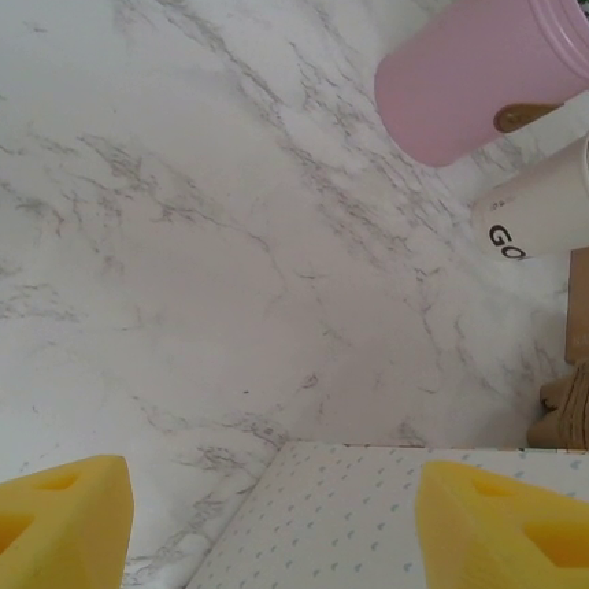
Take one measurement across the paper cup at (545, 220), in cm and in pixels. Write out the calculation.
Real size ≈ 6.8 cm
Endpoints: (526, 171), (557, 251)
Apparent size = √((557 − 526)² + (251 − 171)²) = 86 px
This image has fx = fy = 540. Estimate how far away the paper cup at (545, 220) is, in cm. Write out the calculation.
Depth = focal length × real size / apparent size = 540 × 6.8 / 86 = 42.7 cm
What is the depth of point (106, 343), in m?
0.29
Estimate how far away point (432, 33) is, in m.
0.38
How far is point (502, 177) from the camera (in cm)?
49.5
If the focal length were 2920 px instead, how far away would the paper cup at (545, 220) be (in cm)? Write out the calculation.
Depth = focal length × real size / apparent size = 2920 × 6.8 / 86 = 230.9 cm
